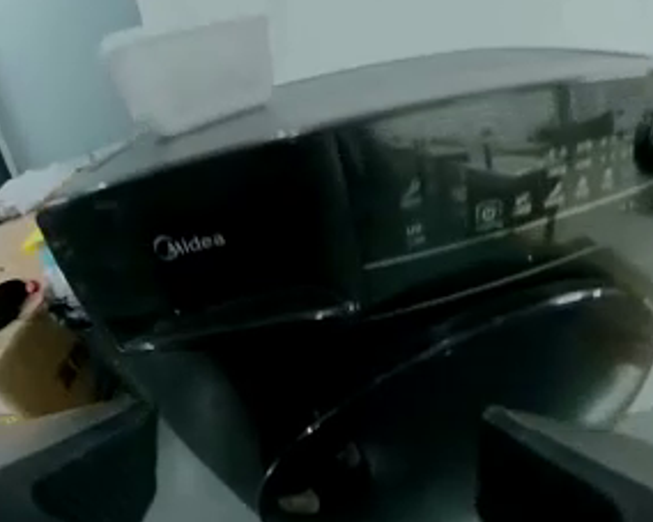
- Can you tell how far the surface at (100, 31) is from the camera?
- 40.9 inches
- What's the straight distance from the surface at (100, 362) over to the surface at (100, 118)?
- 38.1 inches
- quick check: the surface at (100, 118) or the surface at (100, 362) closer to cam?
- The surface at (100, 362)
